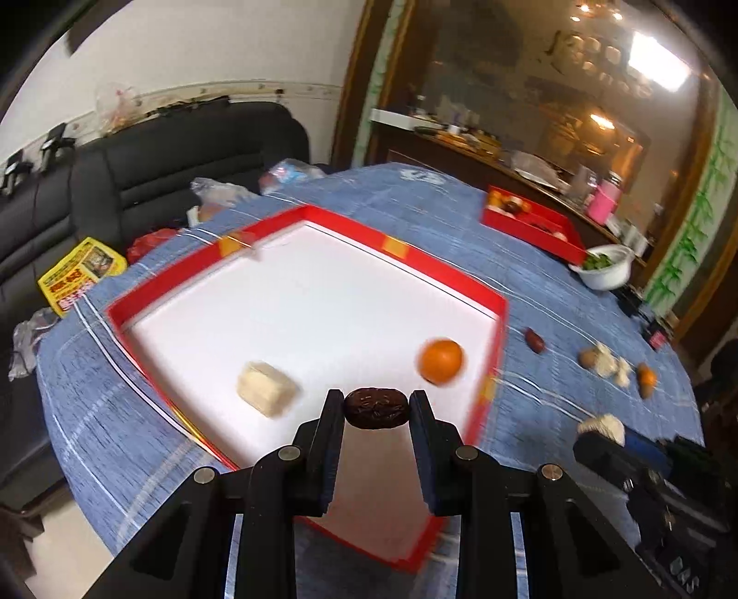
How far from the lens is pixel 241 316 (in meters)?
0.21

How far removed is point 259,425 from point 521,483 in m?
0.14

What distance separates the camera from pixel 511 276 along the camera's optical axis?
1.189ft

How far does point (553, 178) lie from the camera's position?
0.81 meters

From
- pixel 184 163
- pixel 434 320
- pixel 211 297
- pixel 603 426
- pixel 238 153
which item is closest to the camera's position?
pixel 603 426

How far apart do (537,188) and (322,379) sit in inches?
35.15

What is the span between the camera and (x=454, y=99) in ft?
2.99

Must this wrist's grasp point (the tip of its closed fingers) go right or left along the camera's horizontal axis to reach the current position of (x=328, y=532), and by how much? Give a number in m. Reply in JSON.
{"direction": "left", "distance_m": 0.019}

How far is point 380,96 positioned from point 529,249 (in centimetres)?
100.5

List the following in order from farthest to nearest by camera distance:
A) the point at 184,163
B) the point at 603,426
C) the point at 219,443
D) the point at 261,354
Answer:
the point at 184,163, the point at 261,354, the point at 219,443, the point at 603,426

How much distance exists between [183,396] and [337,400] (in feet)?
0.38

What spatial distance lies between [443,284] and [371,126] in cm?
114.9

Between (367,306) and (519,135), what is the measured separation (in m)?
1.09

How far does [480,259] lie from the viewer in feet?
1.22

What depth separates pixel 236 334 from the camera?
7.63 inches

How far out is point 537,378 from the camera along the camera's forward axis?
0.778 ft

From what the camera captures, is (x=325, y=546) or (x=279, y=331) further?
(x=279, y=331)

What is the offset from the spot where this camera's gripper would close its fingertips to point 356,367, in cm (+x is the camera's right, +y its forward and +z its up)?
(-1.0, 7.0, 0.6)

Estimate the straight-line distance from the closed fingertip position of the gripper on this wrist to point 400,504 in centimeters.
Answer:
7.0

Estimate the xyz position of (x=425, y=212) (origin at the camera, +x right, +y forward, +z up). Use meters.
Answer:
(0.095, 0.456, 0.197)

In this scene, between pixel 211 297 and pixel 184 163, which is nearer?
pixel 211 297

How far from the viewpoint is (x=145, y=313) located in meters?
0.18

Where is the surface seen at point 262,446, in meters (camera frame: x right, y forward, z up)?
(-0.062, 0.145, -0.069)

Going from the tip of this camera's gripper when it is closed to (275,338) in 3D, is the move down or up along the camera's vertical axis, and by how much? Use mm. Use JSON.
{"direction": "up", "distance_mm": 26}

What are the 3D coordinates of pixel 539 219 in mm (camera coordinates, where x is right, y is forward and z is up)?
(435, 601, 278)

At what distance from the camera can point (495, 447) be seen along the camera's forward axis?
18.0cm

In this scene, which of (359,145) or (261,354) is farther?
(359,145)
